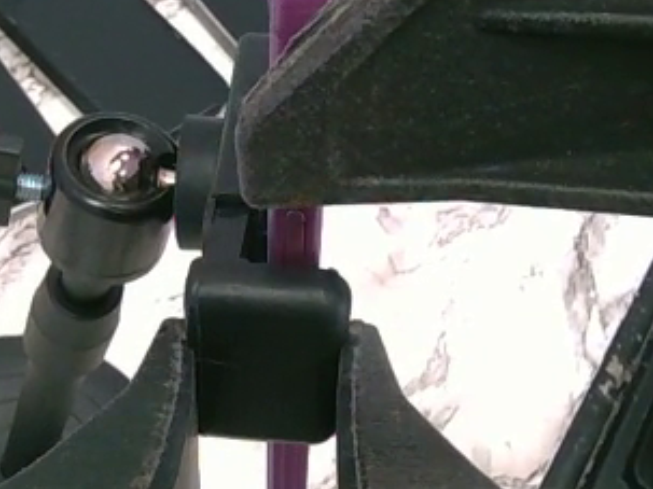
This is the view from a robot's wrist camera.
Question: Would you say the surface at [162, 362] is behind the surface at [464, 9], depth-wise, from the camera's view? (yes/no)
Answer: Yes.

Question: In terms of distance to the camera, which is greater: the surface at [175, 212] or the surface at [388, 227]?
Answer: The surface at [388, 227].

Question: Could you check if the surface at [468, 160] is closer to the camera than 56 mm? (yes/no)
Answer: No.

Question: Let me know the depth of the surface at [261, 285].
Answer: 124 mm.

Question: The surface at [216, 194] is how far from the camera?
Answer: 141 mm.

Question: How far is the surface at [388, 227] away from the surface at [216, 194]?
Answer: 323 mm.

